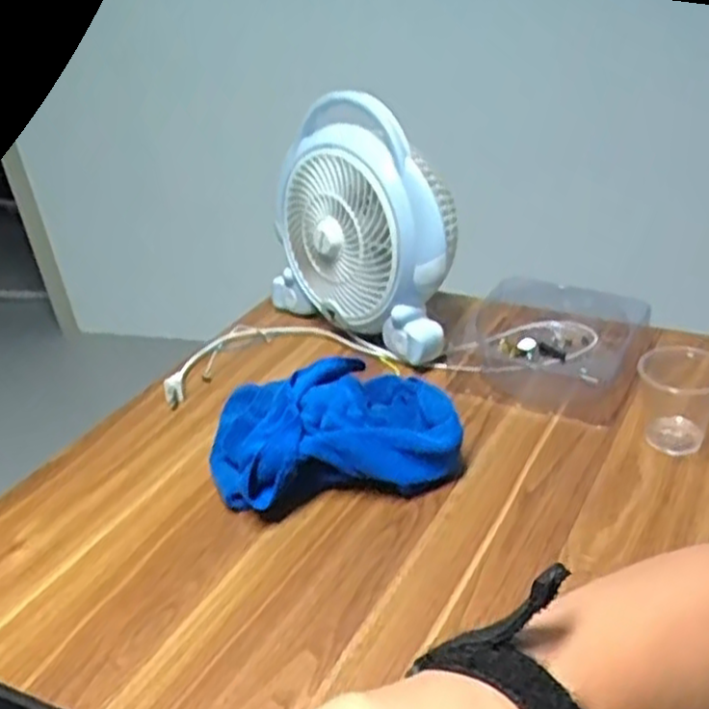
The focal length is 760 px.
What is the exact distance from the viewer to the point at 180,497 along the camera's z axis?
2.227ft

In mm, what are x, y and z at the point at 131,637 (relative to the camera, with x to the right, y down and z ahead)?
(-163, 206, 553)

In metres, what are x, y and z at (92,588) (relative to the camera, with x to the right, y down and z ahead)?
(-0.207, 0.185, 0.601)

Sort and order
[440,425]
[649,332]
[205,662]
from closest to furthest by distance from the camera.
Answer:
1. [205,662]
2. [440,425]
3. [649,332]

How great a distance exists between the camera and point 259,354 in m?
0.89

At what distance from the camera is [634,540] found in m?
0.57

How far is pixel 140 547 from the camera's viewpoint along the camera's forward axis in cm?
63.5

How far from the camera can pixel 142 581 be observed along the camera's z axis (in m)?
0.60

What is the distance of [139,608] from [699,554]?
41.2 centimetres

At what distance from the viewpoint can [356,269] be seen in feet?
2.76

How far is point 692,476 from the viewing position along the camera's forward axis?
641mm

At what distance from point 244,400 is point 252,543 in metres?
0.19

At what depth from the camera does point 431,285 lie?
0.79 m

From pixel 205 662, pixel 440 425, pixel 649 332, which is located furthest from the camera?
pixel 649 332

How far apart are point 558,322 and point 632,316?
8.0cm

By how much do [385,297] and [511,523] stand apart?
309 mm

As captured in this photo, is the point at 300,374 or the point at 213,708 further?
the point at 300,374

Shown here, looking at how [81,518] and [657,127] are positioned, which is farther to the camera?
[81,518]

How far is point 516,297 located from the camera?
0.95 m

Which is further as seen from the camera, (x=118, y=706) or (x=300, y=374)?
(x=300, y=374)

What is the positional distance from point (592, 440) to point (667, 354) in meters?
0.10

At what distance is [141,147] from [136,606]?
1.69 m

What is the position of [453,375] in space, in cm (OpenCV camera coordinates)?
(10.2, 2.1, 78.3)
